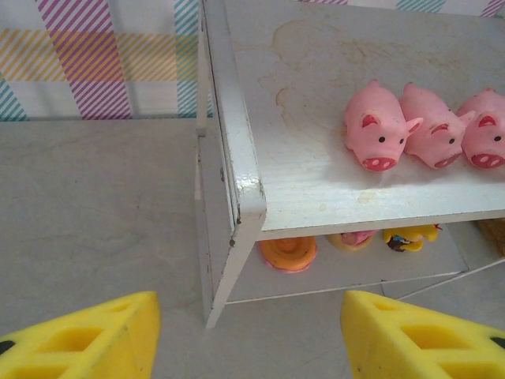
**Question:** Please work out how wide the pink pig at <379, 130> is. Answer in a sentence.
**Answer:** In reality, the pink pig at <379, 130> is 4.0 cm wide.

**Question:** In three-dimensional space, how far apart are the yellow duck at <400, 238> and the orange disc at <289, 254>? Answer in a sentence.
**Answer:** The direct distance between the yellow duck at <400, 238> and the orange disc at <289, 254> works out to 12.5 cm.

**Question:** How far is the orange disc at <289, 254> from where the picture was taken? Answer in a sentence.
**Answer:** From the lens, the orange disc at <289, 254> is about 30.4 cm away.

